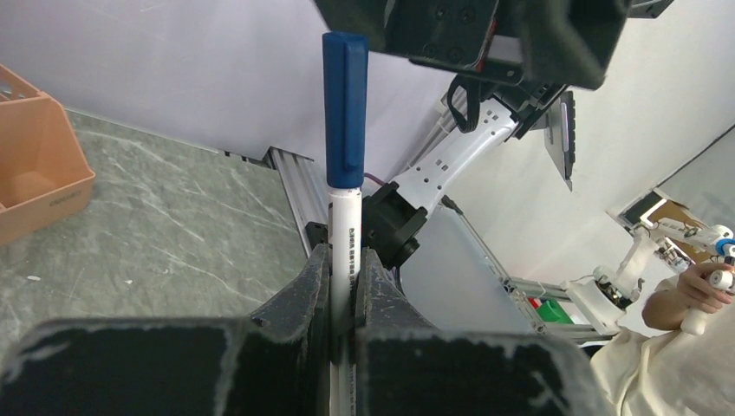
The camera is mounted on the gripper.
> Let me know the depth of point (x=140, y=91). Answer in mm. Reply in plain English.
Roughly 524 millimeters.
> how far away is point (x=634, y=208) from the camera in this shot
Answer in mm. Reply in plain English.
It's roughly 2185 millimeters from the lens.
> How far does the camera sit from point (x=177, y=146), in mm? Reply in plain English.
That's 526 millimeters.
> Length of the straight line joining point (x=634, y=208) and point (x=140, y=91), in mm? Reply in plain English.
Roughly 2526 millimeters in a straight line.
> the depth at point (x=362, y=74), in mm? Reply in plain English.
Looks like 95 millimeters.
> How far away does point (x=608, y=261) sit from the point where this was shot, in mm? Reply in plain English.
The depth is 2103 millimeters.
